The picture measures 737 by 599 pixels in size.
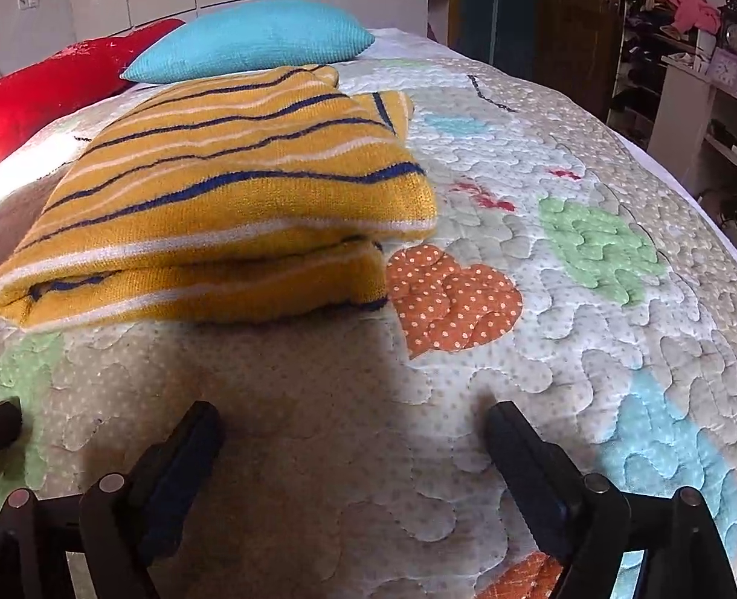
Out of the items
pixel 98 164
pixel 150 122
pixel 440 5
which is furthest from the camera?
pixel 440 5

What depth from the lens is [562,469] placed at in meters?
0.072

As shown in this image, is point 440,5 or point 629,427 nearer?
point 629,427

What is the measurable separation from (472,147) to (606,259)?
136mm

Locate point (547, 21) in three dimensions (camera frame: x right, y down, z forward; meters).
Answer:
(1.445, -2.205, 2.077)

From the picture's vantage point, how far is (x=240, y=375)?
4.77 inches

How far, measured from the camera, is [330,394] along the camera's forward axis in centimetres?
11.6

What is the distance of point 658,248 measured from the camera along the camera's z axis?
175 millimetres

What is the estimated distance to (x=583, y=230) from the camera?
0.183 m

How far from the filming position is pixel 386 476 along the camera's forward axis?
0.319ft

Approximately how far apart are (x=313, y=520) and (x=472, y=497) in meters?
0.045

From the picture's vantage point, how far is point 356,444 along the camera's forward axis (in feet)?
0.343

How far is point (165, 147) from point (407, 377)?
162mm

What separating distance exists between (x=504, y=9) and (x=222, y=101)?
10.695ft

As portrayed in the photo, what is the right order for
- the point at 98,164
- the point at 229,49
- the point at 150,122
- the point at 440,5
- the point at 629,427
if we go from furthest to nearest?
the point at 440,5, the point at 229,49, the point at 150,122, the point at 98,164, the point at 629,427

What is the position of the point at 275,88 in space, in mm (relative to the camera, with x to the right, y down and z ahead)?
(-55, -127, 193)

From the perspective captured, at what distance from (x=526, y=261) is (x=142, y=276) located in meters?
0.164

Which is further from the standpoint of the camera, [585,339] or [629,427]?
[585,339]

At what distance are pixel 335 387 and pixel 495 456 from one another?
55mm

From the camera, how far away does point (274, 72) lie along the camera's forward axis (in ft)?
0.673

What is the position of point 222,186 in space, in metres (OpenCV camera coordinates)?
(-0.052, -0.040, 0.120)

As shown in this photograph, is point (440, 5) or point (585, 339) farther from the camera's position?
point (440, 5)

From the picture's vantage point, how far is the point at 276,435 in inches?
4.17
